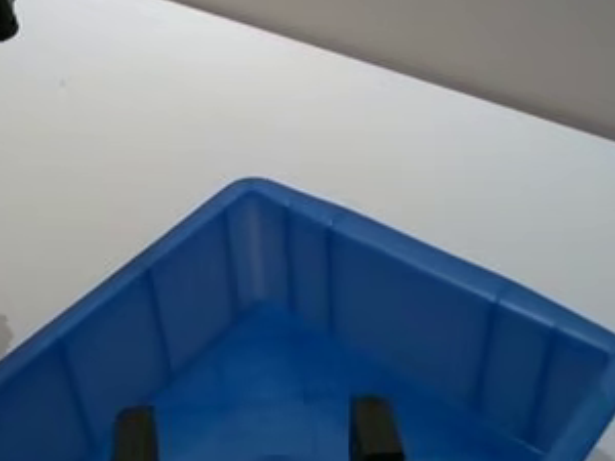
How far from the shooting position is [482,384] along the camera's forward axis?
0.328 meters

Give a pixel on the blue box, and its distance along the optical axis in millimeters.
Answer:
(458, 273), 311 millimeters

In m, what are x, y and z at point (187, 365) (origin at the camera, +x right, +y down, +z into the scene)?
(-0.054, 0.061, 0.359)

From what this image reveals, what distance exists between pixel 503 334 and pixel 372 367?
74 millimetres

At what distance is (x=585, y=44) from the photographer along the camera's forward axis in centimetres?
48.2

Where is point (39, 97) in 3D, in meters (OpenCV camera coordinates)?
(-0.184, -0.092, 0.540)

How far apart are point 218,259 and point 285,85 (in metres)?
0.222

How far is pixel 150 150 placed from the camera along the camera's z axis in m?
0.494

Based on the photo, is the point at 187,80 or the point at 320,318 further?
the point at 187,80

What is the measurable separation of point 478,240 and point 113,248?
194mm

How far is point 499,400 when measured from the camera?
0.328 metres

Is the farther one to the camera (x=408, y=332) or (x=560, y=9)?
(x=560, y=9)

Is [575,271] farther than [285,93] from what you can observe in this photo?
No

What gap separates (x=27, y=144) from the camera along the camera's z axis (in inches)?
19.72

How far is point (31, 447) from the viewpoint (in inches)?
11.58

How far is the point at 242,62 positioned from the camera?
22.16 inches

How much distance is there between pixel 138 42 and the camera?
1.929ft

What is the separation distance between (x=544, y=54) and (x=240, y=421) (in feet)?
0.974
